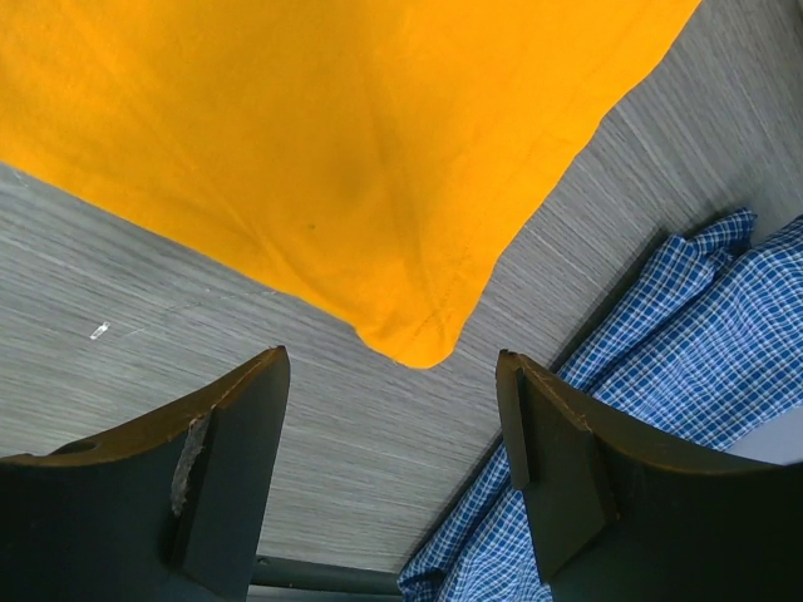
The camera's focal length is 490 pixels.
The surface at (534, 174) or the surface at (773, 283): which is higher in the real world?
surface at (773, 283)
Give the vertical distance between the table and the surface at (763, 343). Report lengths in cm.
4.8
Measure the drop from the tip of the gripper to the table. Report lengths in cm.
6.6
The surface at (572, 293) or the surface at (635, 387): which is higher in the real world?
surface at (635, 387)
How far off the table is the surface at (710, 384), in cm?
4.3
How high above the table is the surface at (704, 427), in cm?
5.2
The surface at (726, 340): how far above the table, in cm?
4.3
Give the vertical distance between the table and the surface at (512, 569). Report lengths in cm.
4.4
